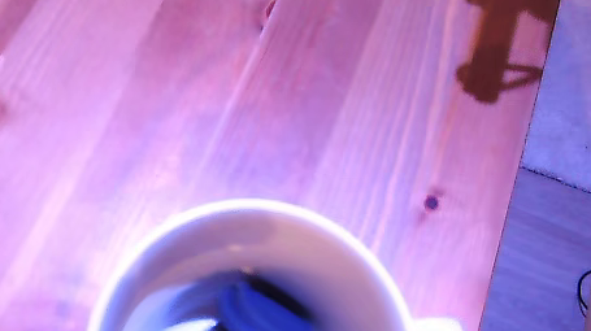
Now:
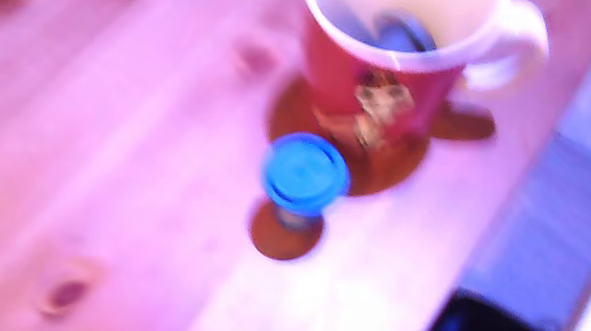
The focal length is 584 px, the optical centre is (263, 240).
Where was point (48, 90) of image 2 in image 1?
out of view
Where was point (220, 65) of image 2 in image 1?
out of view
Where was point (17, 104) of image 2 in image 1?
out of view
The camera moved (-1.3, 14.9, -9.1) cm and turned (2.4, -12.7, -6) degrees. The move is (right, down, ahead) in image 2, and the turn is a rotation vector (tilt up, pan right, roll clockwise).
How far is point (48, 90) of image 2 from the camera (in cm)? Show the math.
Match in image 1: out of view, so can't triangulate
Depth by eye ≈ 30.7 cm
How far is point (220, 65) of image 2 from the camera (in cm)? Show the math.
Match in image 1: out of view, so can't triangulate
Depth by eye ≈ 31.1 cm
